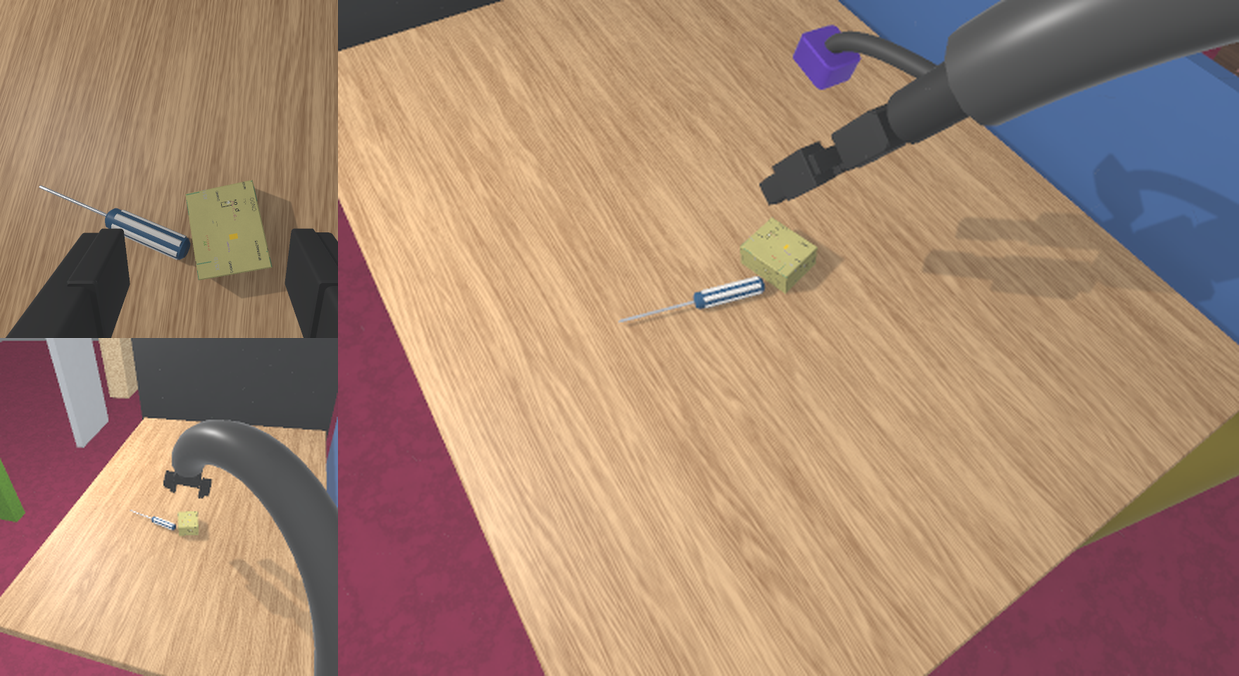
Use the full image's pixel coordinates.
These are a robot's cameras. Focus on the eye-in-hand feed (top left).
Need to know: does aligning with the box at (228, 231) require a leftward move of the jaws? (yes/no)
no
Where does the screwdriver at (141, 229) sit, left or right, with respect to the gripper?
left
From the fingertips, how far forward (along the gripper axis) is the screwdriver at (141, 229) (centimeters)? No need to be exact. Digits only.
12
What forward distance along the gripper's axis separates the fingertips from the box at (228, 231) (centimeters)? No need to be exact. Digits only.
10
